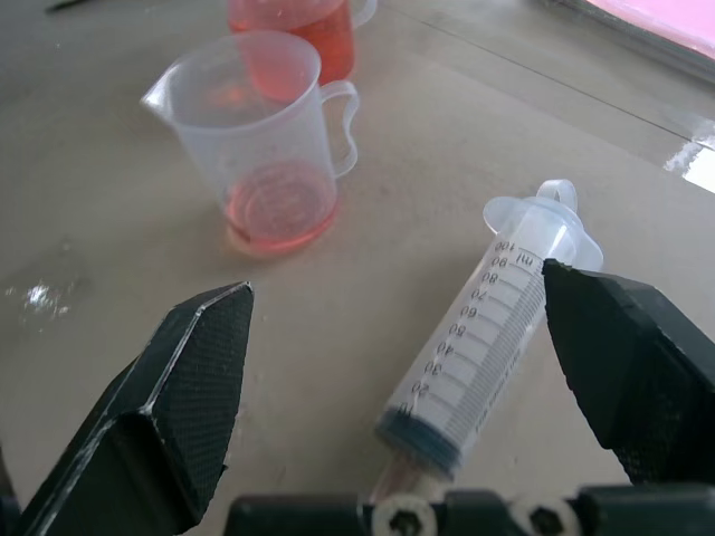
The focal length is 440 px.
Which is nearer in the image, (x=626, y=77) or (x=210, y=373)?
(x=210, y=373)

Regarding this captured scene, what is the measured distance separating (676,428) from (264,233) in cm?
20.6

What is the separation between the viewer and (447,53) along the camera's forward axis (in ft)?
1.074

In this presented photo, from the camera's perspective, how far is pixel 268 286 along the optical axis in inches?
9.16

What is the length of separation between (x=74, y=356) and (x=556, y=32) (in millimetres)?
381

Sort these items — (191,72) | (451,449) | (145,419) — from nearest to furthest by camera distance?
1. (145,419)
2. (451,449)
3. (191,72)

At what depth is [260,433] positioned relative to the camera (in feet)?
0.624

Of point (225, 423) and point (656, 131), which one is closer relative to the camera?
point (225, 423)

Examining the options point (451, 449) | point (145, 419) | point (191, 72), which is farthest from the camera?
point (191, 72)

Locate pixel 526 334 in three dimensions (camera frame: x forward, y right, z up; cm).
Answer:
(17.7, 7.0, -2.6)

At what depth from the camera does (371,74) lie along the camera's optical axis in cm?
32.2

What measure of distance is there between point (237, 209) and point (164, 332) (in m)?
0.167

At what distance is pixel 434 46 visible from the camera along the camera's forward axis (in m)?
0.334

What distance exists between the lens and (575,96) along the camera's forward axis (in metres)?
0.285

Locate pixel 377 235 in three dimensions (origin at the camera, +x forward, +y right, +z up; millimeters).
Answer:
(244, 14, 19)

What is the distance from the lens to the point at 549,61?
306mm

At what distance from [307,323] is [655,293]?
16.3cm

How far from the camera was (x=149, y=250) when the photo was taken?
254mm

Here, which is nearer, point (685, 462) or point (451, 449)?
point (685, 462)

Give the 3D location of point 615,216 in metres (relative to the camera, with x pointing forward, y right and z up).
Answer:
(0.230, 0.138, 0.028)

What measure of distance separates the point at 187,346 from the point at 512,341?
0.137 m

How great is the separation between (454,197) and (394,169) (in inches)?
1.68

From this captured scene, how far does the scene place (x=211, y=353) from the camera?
77mm
